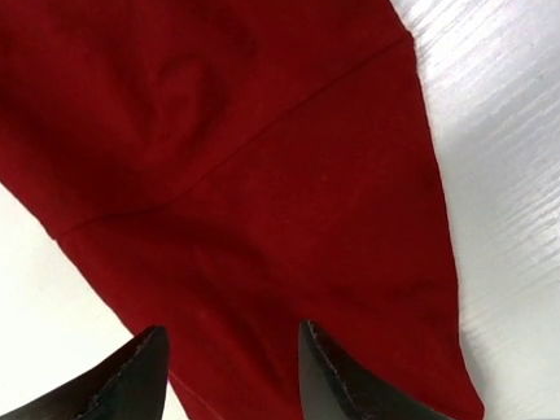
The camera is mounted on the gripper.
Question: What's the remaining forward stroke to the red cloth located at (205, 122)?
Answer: Approximately 11.0 cm

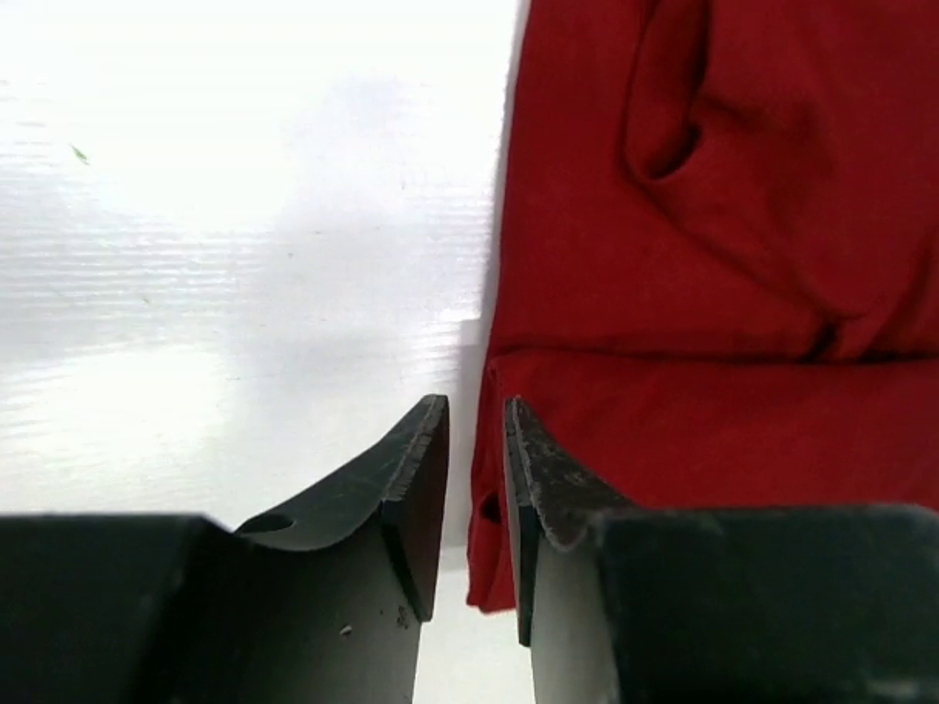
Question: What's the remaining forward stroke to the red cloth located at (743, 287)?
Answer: Approximately 8.5 cm

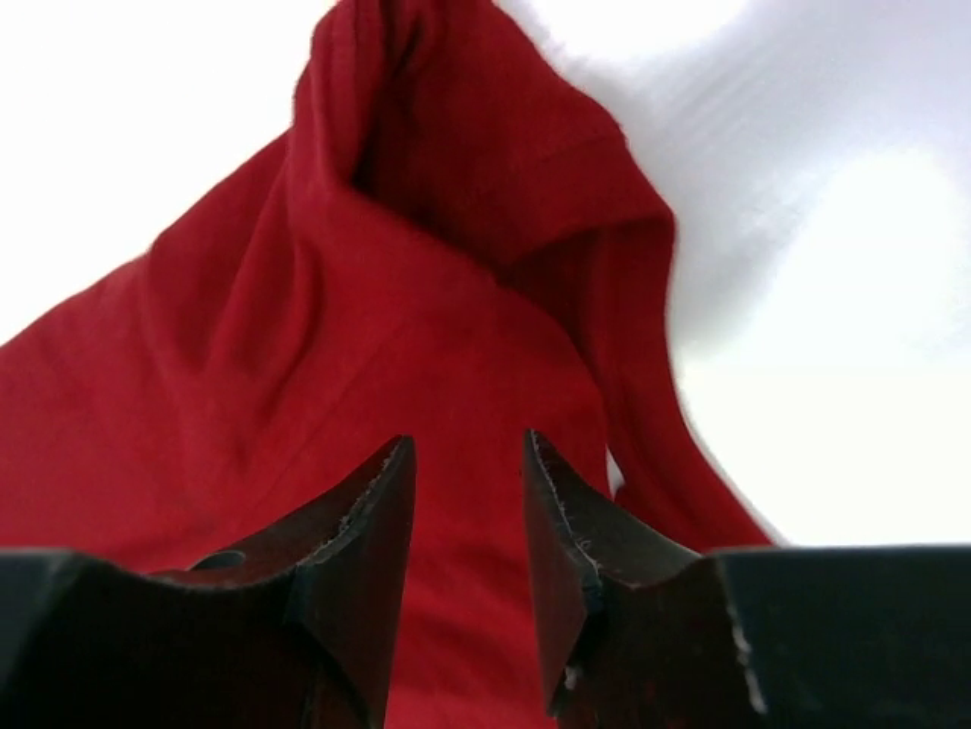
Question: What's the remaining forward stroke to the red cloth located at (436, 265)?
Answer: Approximately 4.8 cm

